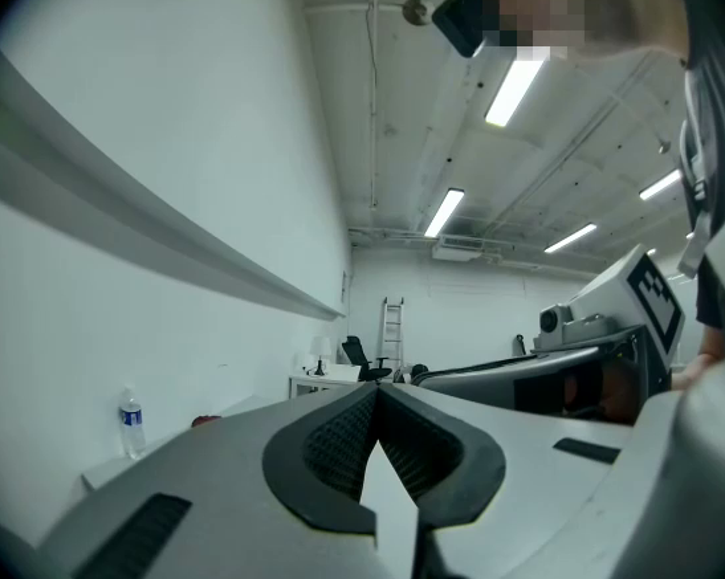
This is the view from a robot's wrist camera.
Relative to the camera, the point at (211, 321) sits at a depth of 0.72 metres.
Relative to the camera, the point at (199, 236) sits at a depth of 0.53 metres.
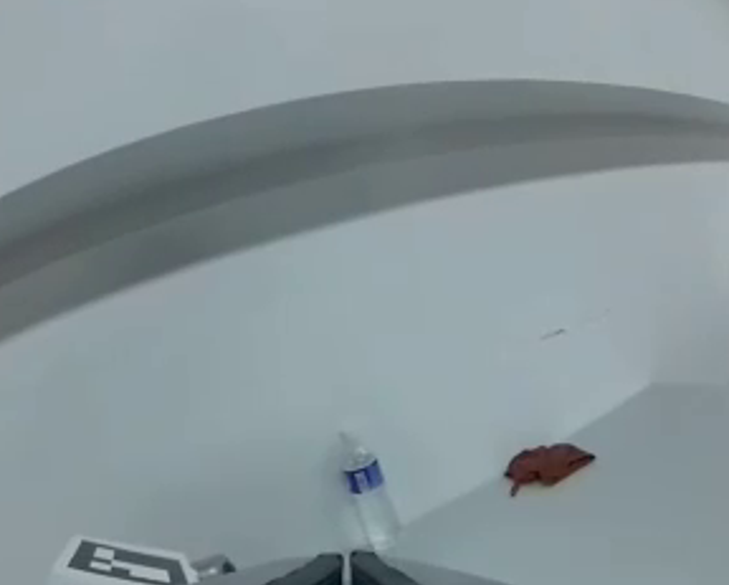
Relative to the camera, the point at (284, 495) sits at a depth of 0.58 metres.
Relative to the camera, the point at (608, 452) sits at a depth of 0.65 metres.
